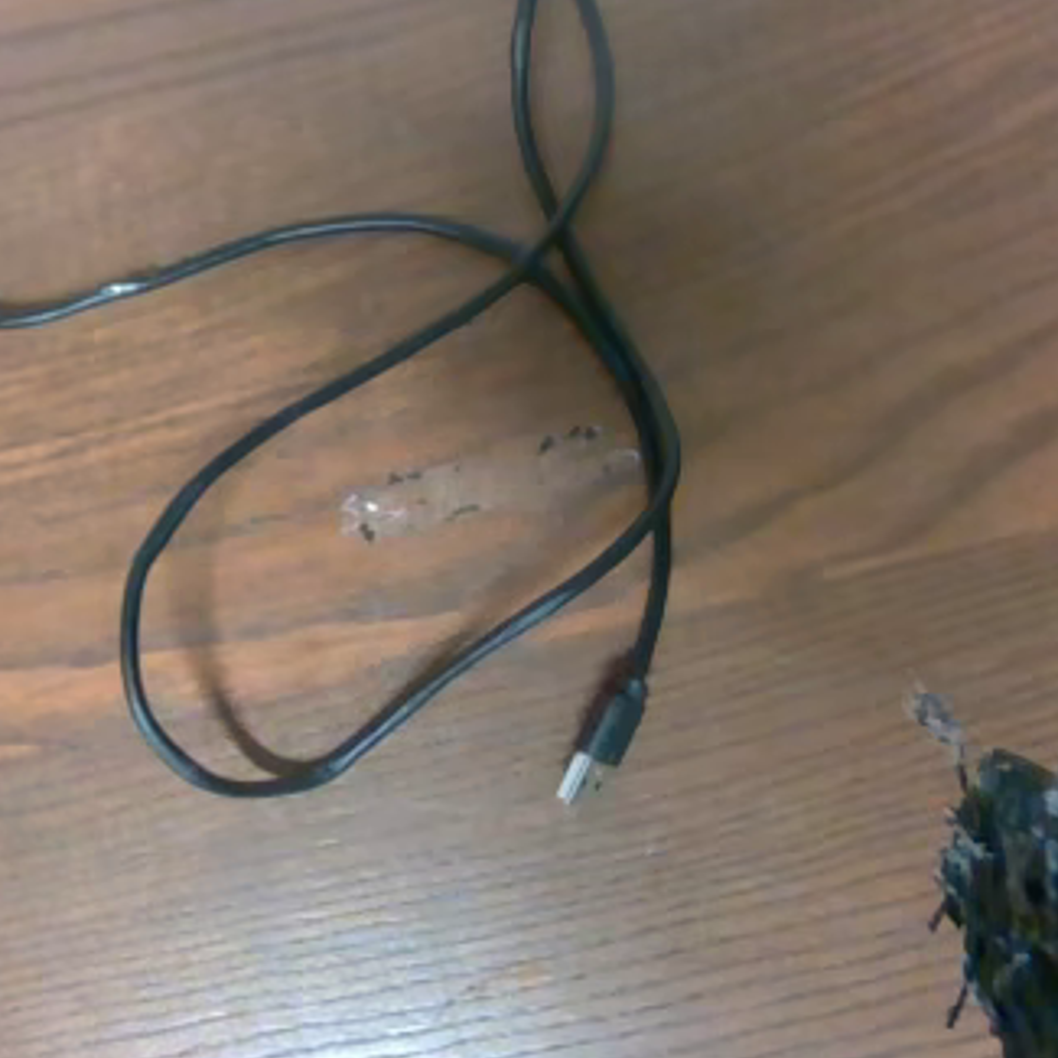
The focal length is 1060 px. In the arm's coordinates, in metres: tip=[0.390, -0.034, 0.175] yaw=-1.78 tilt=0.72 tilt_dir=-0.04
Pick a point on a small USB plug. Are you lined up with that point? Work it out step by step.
Small USB plug: at (613, 724)
Spot straight below the gripper: (505, 826)
Error right in the picture ~ 0.029 m
Error up in the picture ~ 0.024 m
Picture right, in the arm's axes = (cos(yaw), sin(yaw)) = (cos(-1.78), sin(-1.78)) = (-0.208, -0.978)
Picture up, in the arm's axes = (-sin(yaw), cos(yaw)) = (0.978, -0.208)
Move = error right * picture right + error up * picture up = 0.029 * (-0.208, -0.978) + 0.024 * (0.978, -0.208) = (0.017, -0.033) m
New position = tip + move = (0.390, -0.034) + (0.017, -0.033) = (0.407, -0.067) m
Distance to move = sqrt(0.017**2 + (-0.033)**2) = 0.037 m
Lined up (within 0.02 m)? 0.037 >= 0.02, so no
